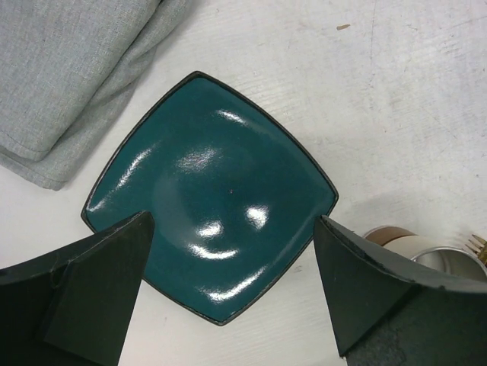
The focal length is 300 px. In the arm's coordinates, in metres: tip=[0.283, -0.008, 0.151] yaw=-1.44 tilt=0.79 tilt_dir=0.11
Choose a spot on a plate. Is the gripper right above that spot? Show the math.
Plate: pixel (233, 194)
Where the gripper would land: (235, 193)
Gap right in the picture ≈ -0.001 m
Gap up in the picture ≈ -0.002 m
Picture right, in the arm's axes = (cos(yaw), sin(yaw)) = (cos(-1.44), sin(-1.44)) = (0.130, -0.991)
Picture up, in the arm's axes = (-sin(yaw), cos(yaw)) = (0.991, 0.130)
Move = gap right × picture right + gap up × picture up = -0.001 × (0.130, -0.991) + (-0.002) × (0.991, 0.130) = (-0.002, 0.001) m
Goal = tip + move = (0.283, -0.008) + (-0.002, 0.001) = (0.281, -0.007) m
Distance to move = √((-0.002)² + 0.001²) = 0.002 m
Lined up (within 0.02 m)? 0.002 < 0.02, so yes
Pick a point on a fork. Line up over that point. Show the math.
Fork: pixel (477, 245)
Where the gripper would land: (235, 193)
Gap right in the picture ≈ 0.239 m
Gap up in the picture ≈ -0.055 m
Picture right, in the arm's axes = (cos(yaw), sin(yaw)) = (cos(-1.44), sin(-1.44)) = (0.130, -0.991)
Picture up, in the arm's axes = (-sin(yaw), cos(yaw)) = (0.991, 0.130)
Move = gap right × picture right + gap up × picture up = 0.239 × (0.130, -0.991) + (-0.055) × (0.991, 0.130) = (-0.023, -0.244) m
Goal = tip + move = (0.283, -0.008) + (-0.023, -0.244) = (0.260, -0.252) m
Distance to move = √((-0.023)² + (-0.244)²) = 0.245 m
Lined up already (within 0.02 m)? 0.245 ≥ 0.02, so no
